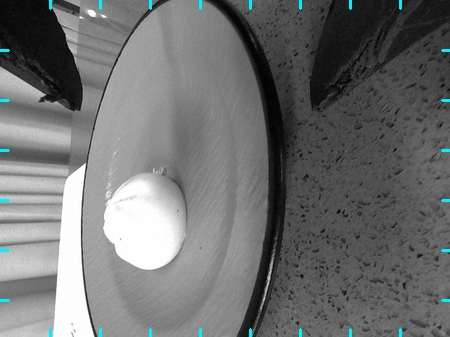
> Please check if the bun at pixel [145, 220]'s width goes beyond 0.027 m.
Yes
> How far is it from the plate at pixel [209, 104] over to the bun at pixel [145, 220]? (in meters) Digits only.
0.070
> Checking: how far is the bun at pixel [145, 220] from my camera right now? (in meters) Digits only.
0.146
